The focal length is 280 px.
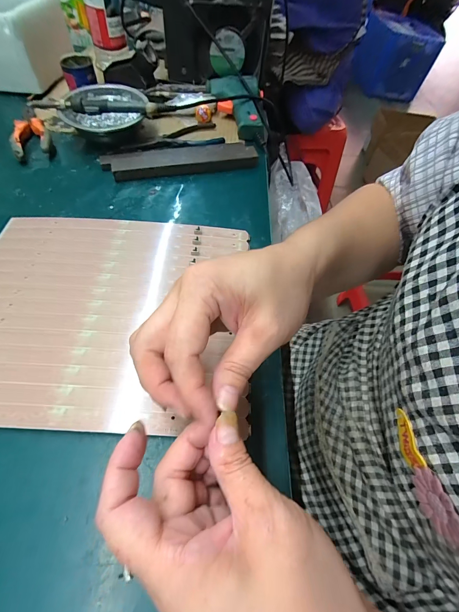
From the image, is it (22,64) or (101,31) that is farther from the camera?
(101,31)

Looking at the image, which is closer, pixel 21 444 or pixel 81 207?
pixel 21 444

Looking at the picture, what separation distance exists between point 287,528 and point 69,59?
70.1 cm

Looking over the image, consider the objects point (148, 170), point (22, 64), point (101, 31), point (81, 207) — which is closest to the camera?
point (81, 207)

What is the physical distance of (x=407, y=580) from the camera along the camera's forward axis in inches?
7.98

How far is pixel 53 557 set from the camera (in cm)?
16.2

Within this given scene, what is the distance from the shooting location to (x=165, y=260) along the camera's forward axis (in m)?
0.310

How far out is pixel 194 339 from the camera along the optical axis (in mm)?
143

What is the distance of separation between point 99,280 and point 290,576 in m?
0.277

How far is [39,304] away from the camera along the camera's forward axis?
0.269 m

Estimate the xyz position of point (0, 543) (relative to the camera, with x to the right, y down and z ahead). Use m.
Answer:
(-0.146, 0.152, 0.164)

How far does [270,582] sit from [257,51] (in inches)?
28.76

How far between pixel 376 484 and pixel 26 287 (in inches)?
14.63

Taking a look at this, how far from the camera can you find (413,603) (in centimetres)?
20.0

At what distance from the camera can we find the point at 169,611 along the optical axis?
0.096 meters

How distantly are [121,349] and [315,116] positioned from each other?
127.1 centimetres

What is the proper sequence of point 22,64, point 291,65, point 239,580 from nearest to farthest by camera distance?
point 239,580, point 22,64, point 291,65

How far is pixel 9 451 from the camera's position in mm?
193

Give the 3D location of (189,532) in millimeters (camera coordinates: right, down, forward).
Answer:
(-18, 103, 118)

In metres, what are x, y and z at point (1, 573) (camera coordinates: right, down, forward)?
(-0.139, 0.164, 0.155)

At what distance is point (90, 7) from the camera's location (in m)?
0.513

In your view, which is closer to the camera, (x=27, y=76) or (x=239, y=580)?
(x=239, y=580)

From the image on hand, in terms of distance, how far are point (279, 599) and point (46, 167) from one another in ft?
1.727
